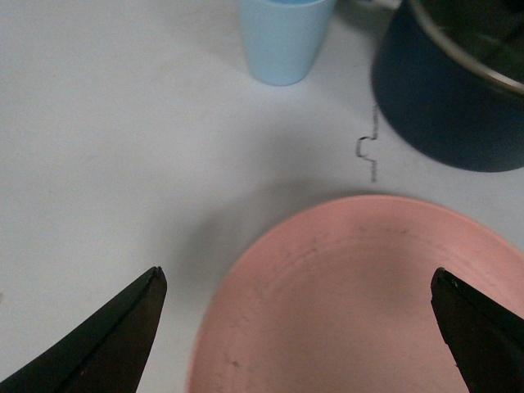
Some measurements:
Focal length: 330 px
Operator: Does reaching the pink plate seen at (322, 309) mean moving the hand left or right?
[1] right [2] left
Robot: [1]
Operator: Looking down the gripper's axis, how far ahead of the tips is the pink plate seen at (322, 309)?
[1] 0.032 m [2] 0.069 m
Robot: [2]
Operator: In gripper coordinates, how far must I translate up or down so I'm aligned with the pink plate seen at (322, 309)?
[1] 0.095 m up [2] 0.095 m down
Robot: [2]
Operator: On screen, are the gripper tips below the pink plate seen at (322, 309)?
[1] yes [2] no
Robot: [2]
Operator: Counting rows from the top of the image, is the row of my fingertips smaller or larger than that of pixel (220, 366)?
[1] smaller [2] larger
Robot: [1]
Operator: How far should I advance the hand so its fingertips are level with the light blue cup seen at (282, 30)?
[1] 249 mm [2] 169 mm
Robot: [2]
